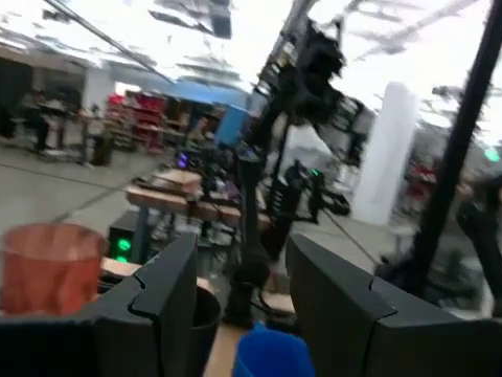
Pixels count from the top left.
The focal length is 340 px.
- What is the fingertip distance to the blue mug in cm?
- Around 27.3 cm.
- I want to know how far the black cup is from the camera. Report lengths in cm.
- Around 31.2 cm.
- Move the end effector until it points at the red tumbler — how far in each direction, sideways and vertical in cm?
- Left 14.3 cm and down 9.5 cm.
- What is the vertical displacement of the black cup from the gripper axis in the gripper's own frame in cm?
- Down 15.4 cm.
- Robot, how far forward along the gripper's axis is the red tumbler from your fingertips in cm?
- Around 13.5 cm.
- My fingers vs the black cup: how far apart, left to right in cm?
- Left 2.0 cm.
